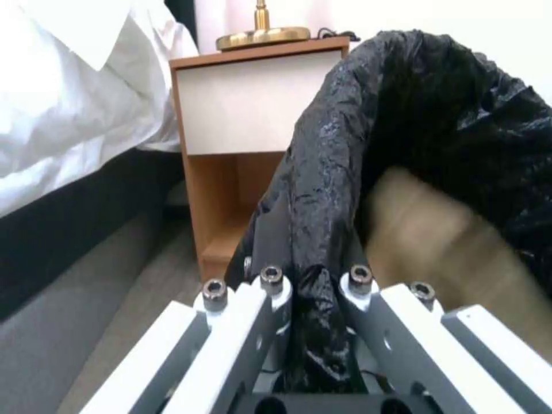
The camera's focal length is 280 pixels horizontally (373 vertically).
I'd like to know how much farther pixel (404, 173) is than pixel (330, 123) from where the camera is.
8.7 centimeters

I'd like to know how much farther pixel (80, 383) is than the black bag at (437, 115) from where the camera is.
34.7 centimeters

I'd like to know how much farther pixel (225, 194) is than pixel (151, 65) from where the camera is.
37.7 centimeters

Pixel (80, 242) and the black bag at (437, 115): distance?
56.6 centimeters

distance pixel (404, 173) and pixel (330, 123)
11.1 centimeters

Would you say pixel (68, 367) sits under 20 centimeters away from the camera? Reply YES or NO.
NO

Where along the depth axis is pixel (80, 242), counting from the camera?
49.8 centimeters

